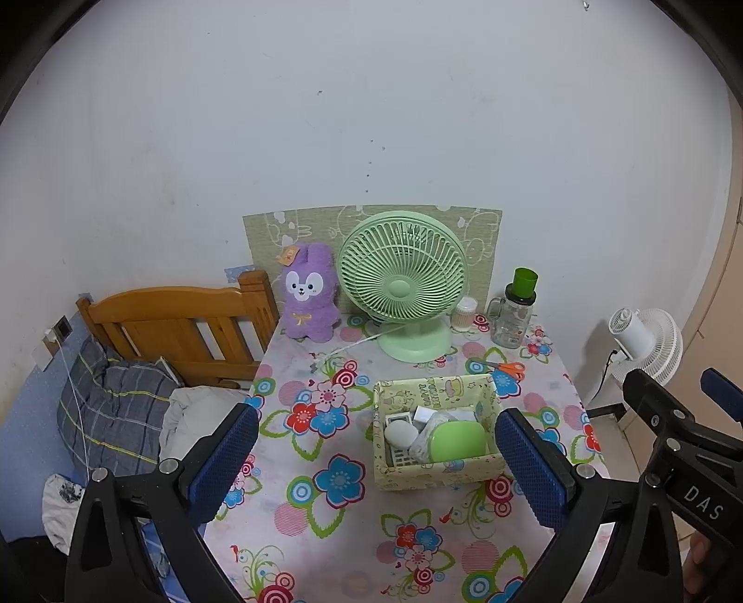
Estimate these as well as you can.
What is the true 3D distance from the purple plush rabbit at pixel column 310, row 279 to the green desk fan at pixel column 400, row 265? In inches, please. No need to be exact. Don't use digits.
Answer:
ten inches
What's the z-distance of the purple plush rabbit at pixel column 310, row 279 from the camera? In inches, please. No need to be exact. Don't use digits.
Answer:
twenty-four inches
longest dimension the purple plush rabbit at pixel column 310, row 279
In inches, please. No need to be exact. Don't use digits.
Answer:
nine inches
